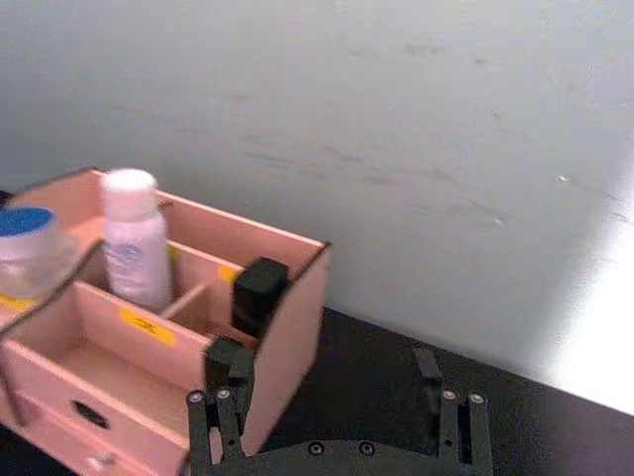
### dist point (559,408) to point (469,279)? (Unit: centimeters)
roughly 14.6 cm

### Which one's further back, point (288,386) or point (168,27)?
I'd go with point (168,27).

### Work out how far point (185,79) is from the camera's viewpoint. (Unit: centimeters)
I'd say 42.5 cm.

### What's the range from the camera to point (559,408)? (Unit: centimeters)
That's 37.1 cm.

### Out of point (469,279) and point (232,333), which one is the farther away?
The more distant is point (469,279).

### Please report the distance between the lens and point (579,55). (Unit: centimeters)
I'd say 28.8 cm.

